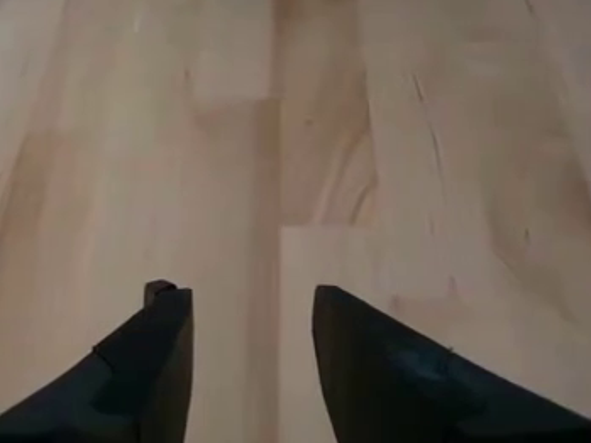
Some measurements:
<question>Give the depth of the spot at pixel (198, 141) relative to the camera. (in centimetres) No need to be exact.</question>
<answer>About 29 centimetres</answer>
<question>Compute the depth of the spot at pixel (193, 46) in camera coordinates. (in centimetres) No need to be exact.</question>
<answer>About 33 centimetres</answer>
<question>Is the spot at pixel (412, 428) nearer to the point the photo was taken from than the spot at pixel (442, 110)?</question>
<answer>Yes</answer>
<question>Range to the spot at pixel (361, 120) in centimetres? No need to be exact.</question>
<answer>About 30 centimetres</answer>
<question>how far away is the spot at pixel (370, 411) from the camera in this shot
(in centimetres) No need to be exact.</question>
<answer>About 8 centimetres</answer>
